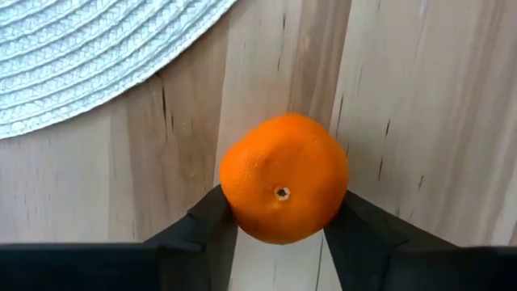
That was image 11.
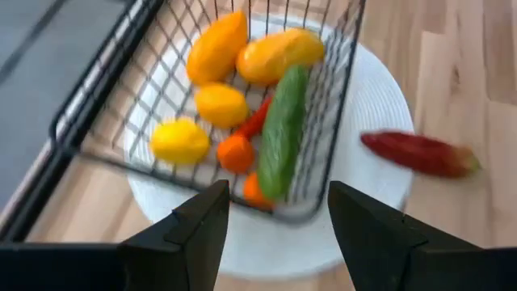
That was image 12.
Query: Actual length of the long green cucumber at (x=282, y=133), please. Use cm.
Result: 15.8 cm.
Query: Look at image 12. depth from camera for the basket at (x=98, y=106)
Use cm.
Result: 33.9 cm.
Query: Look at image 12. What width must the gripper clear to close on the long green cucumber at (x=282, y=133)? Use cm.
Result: 4.2 cm.
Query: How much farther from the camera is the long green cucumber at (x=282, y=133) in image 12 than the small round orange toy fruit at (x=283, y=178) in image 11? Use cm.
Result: 19.1 cm.
